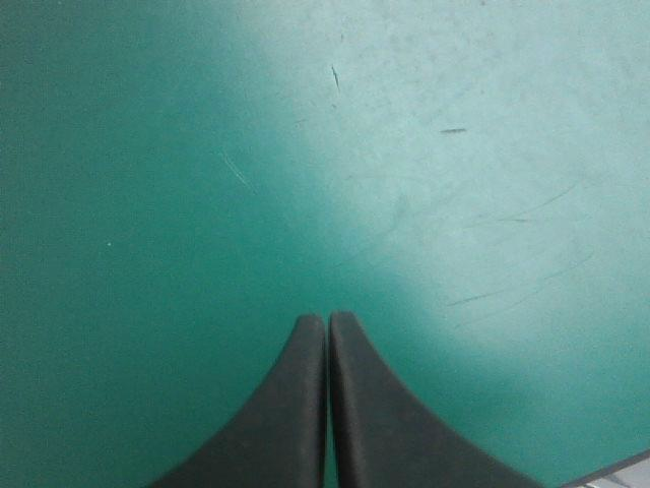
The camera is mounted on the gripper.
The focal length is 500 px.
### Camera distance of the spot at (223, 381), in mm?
180

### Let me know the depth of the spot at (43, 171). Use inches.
7.8

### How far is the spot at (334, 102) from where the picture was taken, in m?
0.184

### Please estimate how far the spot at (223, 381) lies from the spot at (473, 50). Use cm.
14.8

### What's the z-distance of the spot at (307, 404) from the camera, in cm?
7.9

